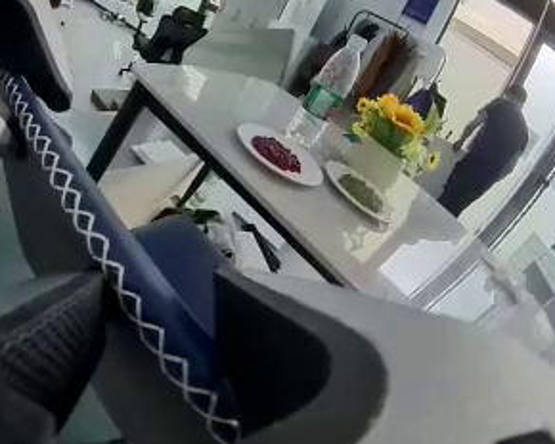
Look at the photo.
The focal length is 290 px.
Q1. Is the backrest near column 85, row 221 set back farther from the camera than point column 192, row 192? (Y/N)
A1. N

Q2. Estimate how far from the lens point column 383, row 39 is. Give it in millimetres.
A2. roughly 2600 mm

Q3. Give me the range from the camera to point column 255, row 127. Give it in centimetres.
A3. roughly 49.1 cm

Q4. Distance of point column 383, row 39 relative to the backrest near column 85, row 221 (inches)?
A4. roughly 128.0 in

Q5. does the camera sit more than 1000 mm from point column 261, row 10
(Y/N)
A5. Y

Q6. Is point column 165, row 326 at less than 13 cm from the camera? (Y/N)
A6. Y

